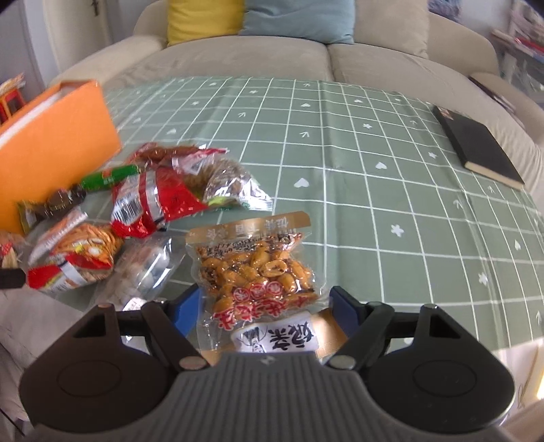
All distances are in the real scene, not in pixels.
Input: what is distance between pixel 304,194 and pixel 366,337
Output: 0.191 m.
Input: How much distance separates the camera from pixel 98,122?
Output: 0.253 m.
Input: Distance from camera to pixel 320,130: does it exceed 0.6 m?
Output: No.
